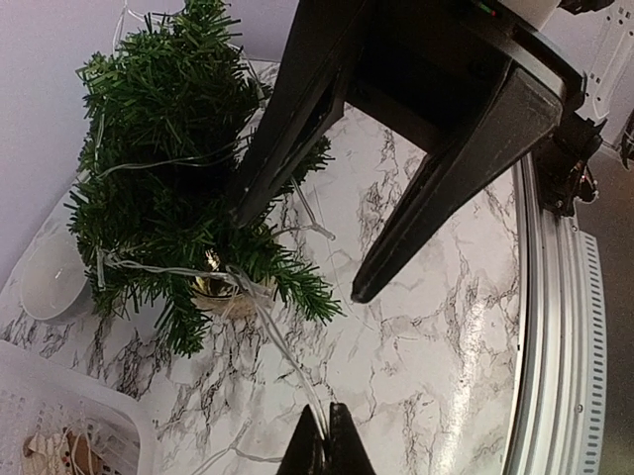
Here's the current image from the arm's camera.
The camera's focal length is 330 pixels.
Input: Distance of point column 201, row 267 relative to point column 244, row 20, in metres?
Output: roughly 0.738m
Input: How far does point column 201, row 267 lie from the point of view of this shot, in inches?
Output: roughly 7.2in
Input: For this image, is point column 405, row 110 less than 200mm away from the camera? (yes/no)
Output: yes
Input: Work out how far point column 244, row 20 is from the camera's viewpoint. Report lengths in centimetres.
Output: roughly 66.1cm
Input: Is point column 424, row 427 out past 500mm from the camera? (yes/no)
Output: no
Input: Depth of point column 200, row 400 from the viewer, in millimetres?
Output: roughly 299mm
